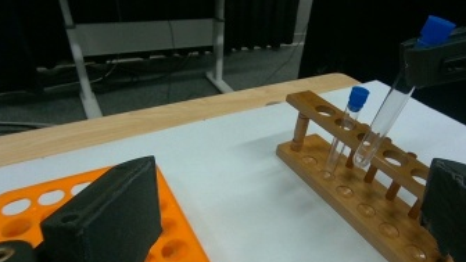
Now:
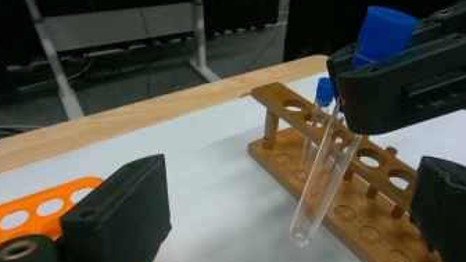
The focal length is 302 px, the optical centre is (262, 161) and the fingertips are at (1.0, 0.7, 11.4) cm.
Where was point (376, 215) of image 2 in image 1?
[394, 214]
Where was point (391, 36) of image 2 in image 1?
[439, 32]
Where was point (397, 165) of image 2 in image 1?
[418, 166]
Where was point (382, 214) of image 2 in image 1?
[399, 213]
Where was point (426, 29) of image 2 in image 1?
[459, 33]
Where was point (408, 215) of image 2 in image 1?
[419, 218]
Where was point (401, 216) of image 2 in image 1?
[416, 217]
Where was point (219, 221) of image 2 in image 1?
[250, 210]
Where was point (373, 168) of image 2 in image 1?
[396, 166]
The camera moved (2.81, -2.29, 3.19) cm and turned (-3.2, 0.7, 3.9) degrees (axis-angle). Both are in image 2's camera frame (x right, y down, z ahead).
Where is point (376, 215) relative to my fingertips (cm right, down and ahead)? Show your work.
Match in image 1: (394, 214)
Lens distortion: small
Corrected for the turn = (394, 214) rotated by (3.2, -0.7, -3.9) degrees = (391, 188)
Disparity in y = 188 - 215 = -27 px
Pixels from centre = 188 - 161 = 27 px
Depth = (focal length * move down - pixels from centre * move ahead) / disparity = (302 * (-2.29) - 27 * 3.19) / (-27) = (-691.58 - 86.13) / (-27) = -777.71 / (-27) = 28.8 cm
Right of the camera = (x - centre x) * depth / focal length = (376 - 262) * 28.8 / 302 = 10.9 cm
Down from the camera = (y - centre y) * depth / focal length = (215 - 161) * 28.8 / 302 = 5.1 cm
From the fingertips = (right, down, depth) - fingertips = (10.9, 5.1, 28.8) - (1.0, 0.7, 11.4) = (9.9, 4.4, 17.4) cm
Would the fingertips close on that exact spot? no
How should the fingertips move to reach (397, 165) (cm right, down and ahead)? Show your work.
Match in image 1: (418, 166)
Lens distortion: small
Corrected for the turn = (418, 166) rotated by (3.2, -0.7, -3.9) degrees = (413, 139)
Disparity in y = 139 - 165 = -26 px
Pixels from centre = 139 - 161 = -22 px
Depth = (focal length * move down - pixels from centre * move ahead) / disparity = (302 * (-2.29) - (-22) * 3.19) / (-26) = (-691.58 - (-70.18)) / (-26) = -621.4 / (-26) = 23.9 cm
Right of the camera = (x - centre x) * depth / focal length = (397 - 262) * 23.9 / 302 = 10.7 cm
Down from the camera = (y - centre y) * depth / focal length = (165 - 161) * 23.9 / 302 = 0.3 cm
From the fingertips = (right, down, depth) - fingertips = (10.7, 0.3, 23.9) - (1.0, 0.7, 11.4) = (9.7, -0.4, 12.5) cm
Would the fingertips close on that exact spot? no
